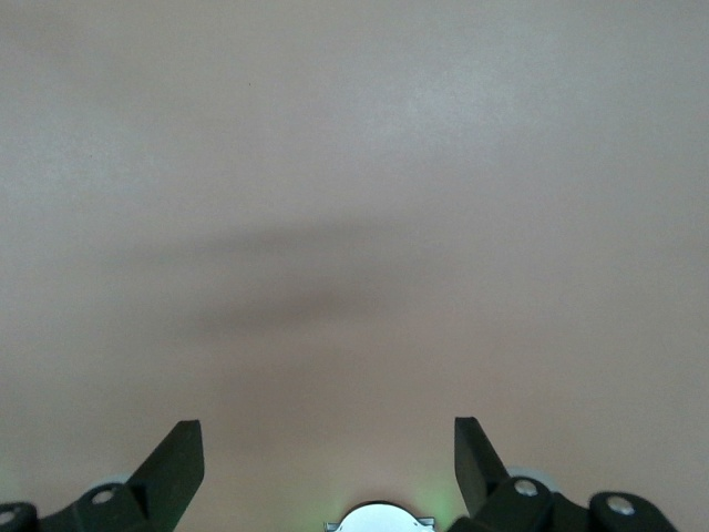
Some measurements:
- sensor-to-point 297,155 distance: 23.3 inches.
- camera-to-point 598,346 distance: 25.0 inches.
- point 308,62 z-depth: 22.0 inches.
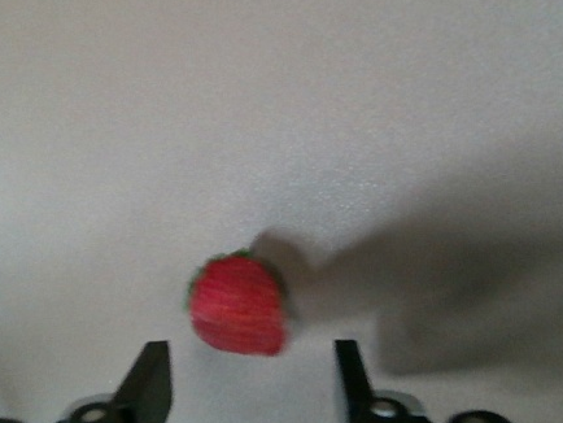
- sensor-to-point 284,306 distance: 6.8 inches.
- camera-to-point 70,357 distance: 9.7 inches.
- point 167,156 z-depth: 7.3 inches.
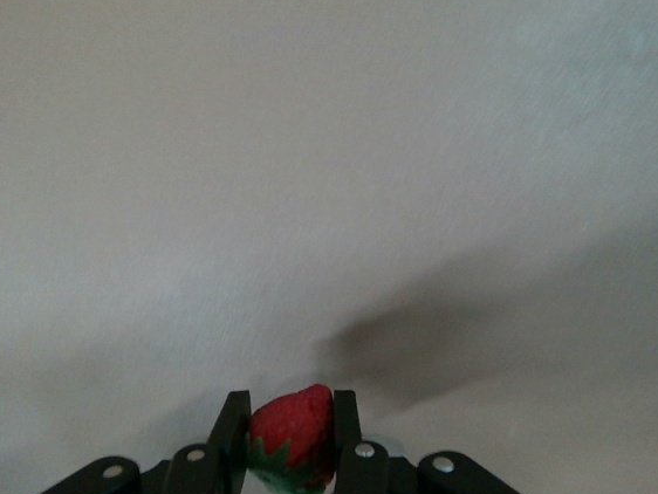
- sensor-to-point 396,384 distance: 7.0 inches.
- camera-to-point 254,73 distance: 7.1 inches.
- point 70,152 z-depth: 8.1 inches.
